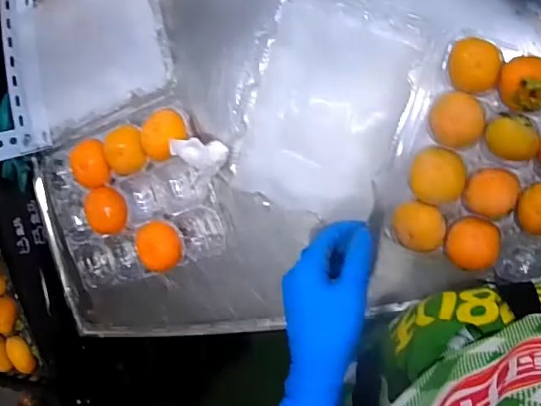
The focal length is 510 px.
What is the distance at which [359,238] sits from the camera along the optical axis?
400 mm

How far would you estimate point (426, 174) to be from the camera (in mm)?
440

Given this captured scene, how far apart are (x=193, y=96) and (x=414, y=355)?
0.34m

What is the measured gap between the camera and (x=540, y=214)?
0.42 m

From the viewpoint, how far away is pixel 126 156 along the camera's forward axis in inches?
21.11

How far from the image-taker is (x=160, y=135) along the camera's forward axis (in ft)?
1.68

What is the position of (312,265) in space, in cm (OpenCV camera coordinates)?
(3.3, 5.0, 40.5)

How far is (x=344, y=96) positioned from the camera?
481mm

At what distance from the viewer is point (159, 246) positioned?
21.56 inches

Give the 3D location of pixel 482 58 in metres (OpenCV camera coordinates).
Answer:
(0.184, -0.127, 0.405)

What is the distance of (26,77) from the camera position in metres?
0.60

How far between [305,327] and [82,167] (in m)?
0.32

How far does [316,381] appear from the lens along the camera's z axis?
1.214ft

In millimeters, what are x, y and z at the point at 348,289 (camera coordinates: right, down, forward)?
(58, 67, 384)
